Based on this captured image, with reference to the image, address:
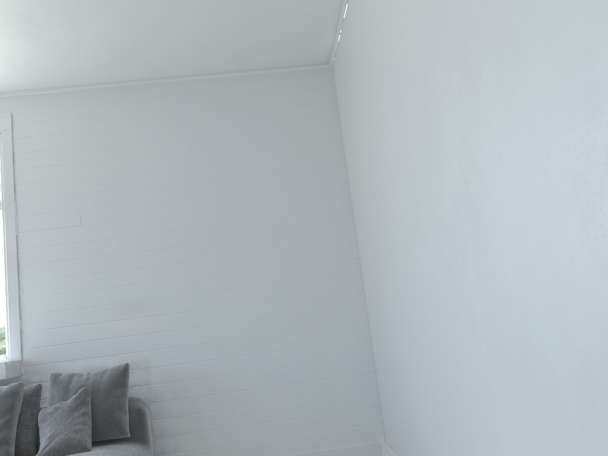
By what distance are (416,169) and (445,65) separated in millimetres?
687

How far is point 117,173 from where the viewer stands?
4.87 metres

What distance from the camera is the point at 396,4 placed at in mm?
2872

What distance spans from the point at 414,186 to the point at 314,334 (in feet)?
7.25

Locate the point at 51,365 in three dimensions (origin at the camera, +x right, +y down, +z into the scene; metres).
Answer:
(-2.19, 1.11, 4.57)

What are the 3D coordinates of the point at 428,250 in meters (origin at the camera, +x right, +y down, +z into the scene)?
(0.67, 0.07, 2.81)

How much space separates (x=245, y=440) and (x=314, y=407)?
661mm

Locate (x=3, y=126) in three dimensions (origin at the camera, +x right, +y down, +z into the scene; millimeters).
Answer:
(-2777, -1023, 4861)

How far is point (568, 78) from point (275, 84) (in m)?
3.95

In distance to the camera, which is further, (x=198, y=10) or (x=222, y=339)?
(x=222, y=339)

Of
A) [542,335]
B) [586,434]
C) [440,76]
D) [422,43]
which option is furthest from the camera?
[422,43]

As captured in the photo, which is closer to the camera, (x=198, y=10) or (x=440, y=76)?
(x=440, y=76)

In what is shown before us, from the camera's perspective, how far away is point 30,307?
15.2 feet

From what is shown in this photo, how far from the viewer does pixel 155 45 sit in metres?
4.43

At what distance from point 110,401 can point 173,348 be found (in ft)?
2.44

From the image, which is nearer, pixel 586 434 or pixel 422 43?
pixel 586 434

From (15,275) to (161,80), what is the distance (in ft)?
7.27

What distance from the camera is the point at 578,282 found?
149 cm

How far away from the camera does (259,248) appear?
484 cm

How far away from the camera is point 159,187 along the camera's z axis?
4.87 m

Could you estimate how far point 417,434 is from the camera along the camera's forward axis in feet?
11.5

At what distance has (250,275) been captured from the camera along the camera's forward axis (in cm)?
480

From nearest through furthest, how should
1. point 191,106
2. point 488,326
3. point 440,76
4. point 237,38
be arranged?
point 488,326, point 440,76, point 237,38, point 191,106
